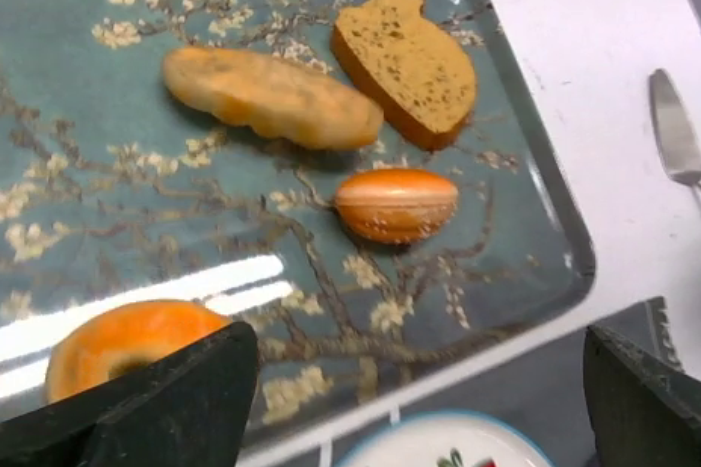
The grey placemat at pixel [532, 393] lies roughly 29.5 cm from the fingertips.
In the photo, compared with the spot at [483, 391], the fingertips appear higher.
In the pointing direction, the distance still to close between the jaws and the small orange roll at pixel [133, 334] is 7.5 cm.
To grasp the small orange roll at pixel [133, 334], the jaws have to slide left.
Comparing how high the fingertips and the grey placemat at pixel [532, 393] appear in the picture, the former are higher.
